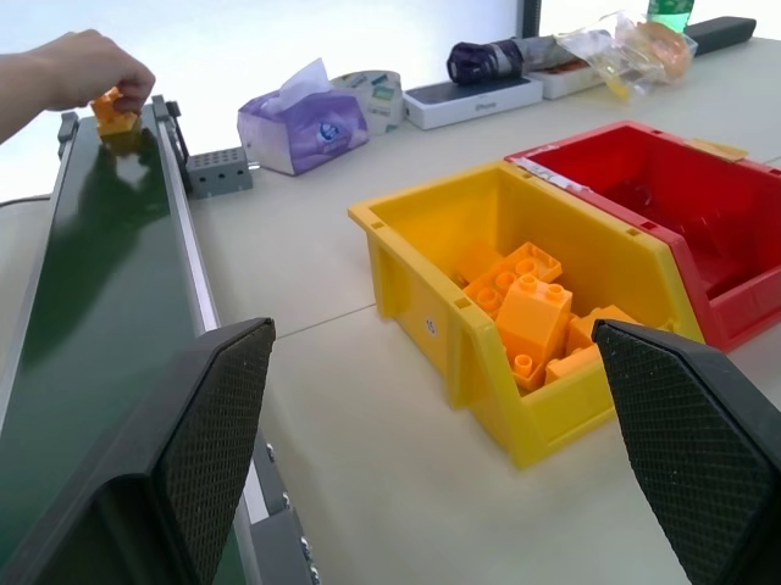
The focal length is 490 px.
The real width of the block at (532, 317) is roughly 4 cm.
The depth of the block at (532, 317) is 25 cm.
